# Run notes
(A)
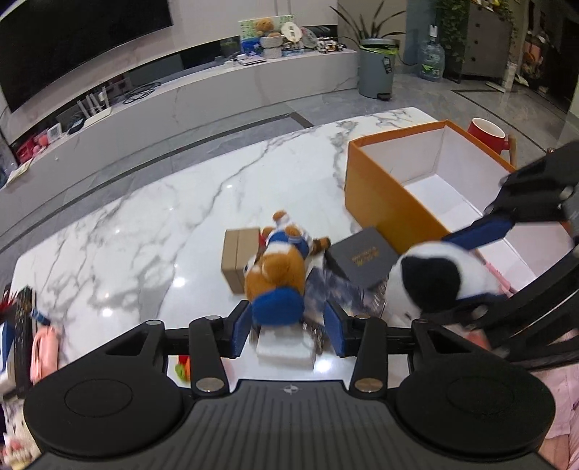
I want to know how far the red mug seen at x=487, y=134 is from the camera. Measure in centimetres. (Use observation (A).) 38.5 centimetres
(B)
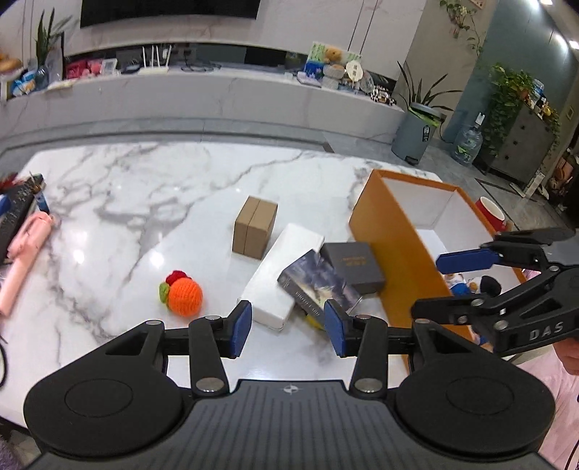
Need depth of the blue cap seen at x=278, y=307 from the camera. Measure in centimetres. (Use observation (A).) 21.1 centimetres
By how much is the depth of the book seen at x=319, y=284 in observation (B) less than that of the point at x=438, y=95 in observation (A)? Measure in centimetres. 137.0 centimetres
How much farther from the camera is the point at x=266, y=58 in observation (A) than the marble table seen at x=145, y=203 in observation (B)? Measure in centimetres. 103.6 centimetres
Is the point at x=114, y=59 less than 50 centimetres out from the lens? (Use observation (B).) nope
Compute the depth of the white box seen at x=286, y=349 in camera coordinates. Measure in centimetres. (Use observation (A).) 24.7 centimetres
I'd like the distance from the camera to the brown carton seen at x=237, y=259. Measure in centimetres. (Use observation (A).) 28.7 centimetres
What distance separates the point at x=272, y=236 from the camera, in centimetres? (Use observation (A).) 26.8 centimetres
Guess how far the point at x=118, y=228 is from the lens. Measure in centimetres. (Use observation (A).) 41.7 centimetres
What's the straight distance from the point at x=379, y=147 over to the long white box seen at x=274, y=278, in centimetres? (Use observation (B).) 177.0 centimetres
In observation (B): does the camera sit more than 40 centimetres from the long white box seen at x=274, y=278 nope
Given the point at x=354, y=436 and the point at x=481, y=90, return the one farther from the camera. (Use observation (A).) the point at x=481, y=90
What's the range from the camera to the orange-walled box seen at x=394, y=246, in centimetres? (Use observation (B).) 33.1 centimetres
